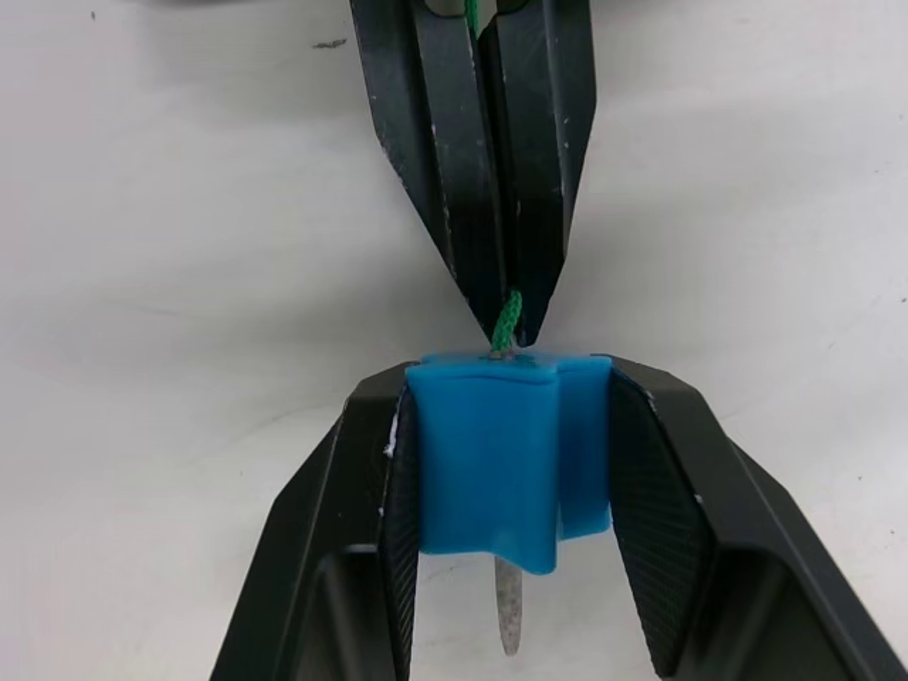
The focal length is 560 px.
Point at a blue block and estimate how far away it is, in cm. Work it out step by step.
Pixel: (512, 429)
Edges: (505, 557), (509, 359)
Size in pixels = √((509 - 505)² + (557 - 359)²) = 198 px
Real size ≈ 3.0 cm
Distance = focal length · real size / size in pixels = 560 · 3.0 / 198 = 8.5 cm
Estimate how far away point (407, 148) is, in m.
0.081
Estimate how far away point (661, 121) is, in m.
0.106
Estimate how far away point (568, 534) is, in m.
0.087
